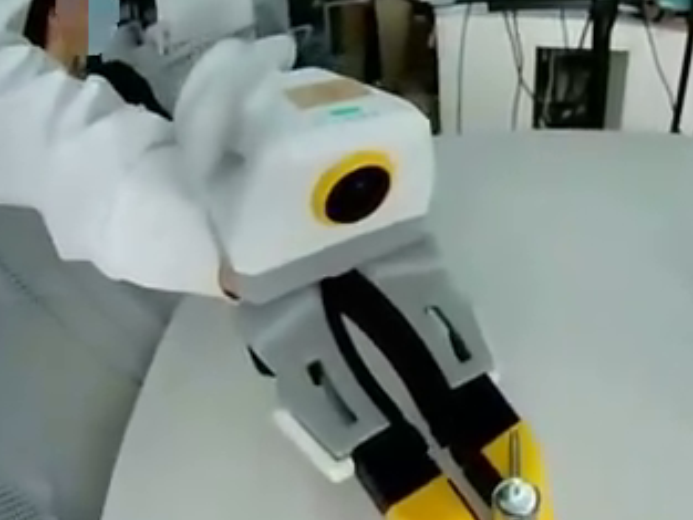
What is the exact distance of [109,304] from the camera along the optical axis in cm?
29.4

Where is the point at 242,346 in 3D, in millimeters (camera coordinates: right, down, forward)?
(-65, 49, 280)

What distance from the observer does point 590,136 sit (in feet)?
1.50

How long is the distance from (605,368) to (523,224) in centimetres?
14.7

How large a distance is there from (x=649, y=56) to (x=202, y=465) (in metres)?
2.10

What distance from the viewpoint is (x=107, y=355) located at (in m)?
0.28

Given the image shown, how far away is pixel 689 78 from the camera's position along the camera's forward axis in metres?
1.54

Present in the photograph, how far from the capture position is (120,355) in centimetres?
28.7

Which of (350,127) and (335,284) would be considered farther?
(335,284)

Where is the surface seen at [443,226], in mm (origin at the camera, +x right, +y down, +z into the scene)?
(71, -25, 343)

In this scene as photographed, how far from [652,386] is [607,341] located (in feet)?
0.12

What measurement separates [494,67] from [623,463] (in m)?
1.94

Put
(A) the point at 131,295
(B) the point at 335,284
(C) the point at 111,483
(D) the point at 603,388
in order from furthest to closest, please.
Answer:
(A) the point at 131,295
(C) the point at 111,483
(D) the point at 603,388
(B) the point at 335,284

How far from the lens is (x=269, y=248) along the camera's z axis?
14.1cm

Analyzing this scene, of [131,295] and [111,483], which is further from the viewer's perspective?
[131,295]

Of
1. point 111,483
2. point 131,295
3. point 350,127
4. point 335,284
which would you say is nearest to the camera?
point 350,127

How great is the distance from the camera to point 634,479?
153mm

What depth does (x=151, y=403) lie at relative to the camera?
0.849ft

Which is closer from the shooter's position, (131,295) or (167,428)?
(167,428)

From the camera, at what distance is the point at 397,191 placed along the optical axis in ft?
0.48

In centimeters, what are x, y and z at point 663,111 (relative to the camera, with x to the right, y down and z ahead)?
(129.9, -72.0, 164.1)

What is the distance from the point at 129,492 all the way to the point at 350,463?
0.495ft

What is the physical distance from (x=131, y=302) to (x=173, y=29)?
4676mm
